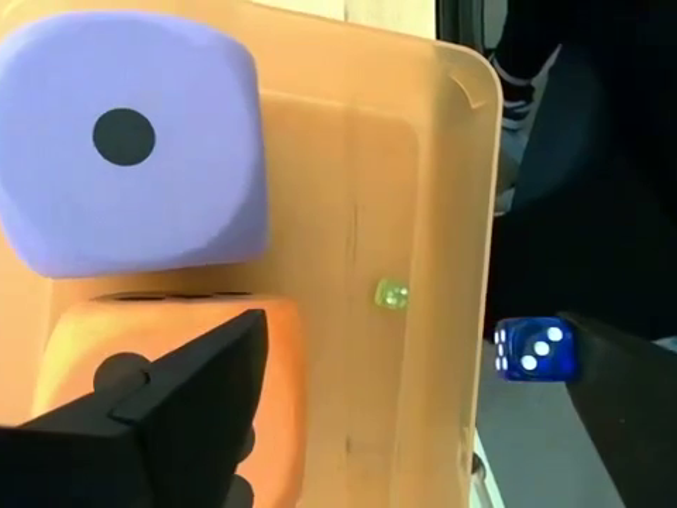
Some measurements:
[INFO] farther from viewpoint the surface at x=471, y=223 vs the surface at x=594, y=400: surface at x=471, y=223
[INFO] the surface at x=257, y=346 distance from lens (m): 0.101
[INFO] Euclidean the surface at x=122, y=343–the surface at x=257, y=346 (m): 0.059
